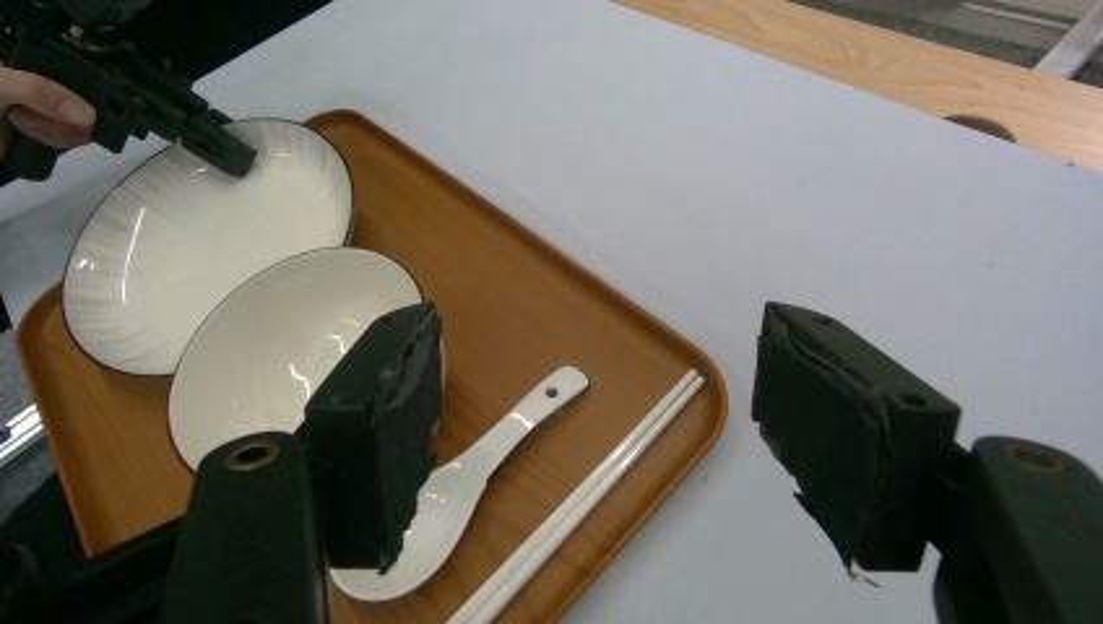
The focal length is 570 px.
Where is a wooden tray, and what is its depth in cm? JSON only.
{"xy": [534, 315], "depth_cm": 30.3}
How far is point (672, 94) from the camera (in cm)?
39.1
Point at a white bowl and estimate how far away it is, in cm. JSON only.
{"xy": [188, 227], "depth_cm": 37.2}
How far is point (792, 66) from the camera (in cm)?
38.6
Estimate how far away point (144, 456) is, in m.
0.295
